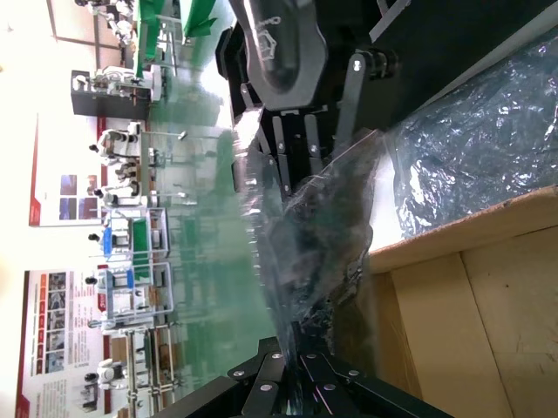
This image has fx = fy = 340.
Question: Say whether the surface at (399, 283) is located less than 0.25 m from the camera that shot this.
Answer: No.

Question: Find the depth of the surface at (211, 76). Roughly is fine.
Answer: 4.0 m.

Question: The surface at (162, 37) vs the surface at (64, 107): is the first one farther from the camera?
Answer: No.

Question: What is the direct line distance between the surface at (211, 76) and the surface at (399, 283)? Roughly is fine.
Answer: 3.9 m.

Question: Give me the range from the camera to the surface at (115, 344). Roughly is fine.
Answer: 5.7 m.

